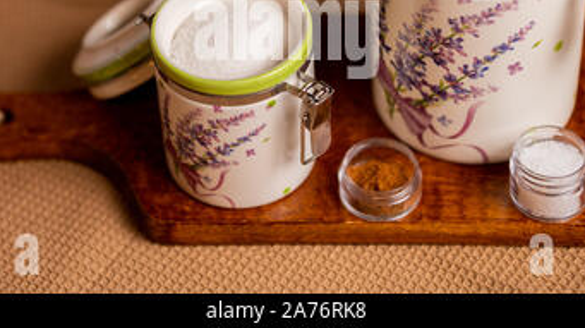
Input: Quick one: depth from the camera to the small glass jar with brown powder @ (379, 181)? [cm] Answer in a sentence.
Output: The distance between the lens and the small glass jar with brown powder @ (379, 181) is 79.4 centimeters.
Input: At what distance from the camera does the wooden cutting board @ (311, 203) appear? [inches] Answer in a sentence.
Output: Looking through the camera, the wooden cutting board @ (311, 203) is about 31.5 inches away.
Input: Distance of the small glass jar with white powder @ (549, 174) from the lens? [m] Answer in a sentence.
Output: The range from the camera to the small glass jar with white powder @ (549, 174) is 0.777 meters.
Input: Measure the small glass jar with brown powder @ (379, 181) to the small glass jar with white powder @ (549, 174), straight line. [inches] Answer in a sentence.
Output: The estimated distance from the small glass jar with white powder @ (549, 174) to the small glass jar with brown powder @ (379, 181) is 3.1 inches.
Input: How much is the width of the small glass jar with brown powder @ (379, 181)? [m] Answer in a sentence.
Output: Side to side, the width of the small glass jar with brown powder @ (379, 181) is about 0.040 meters.
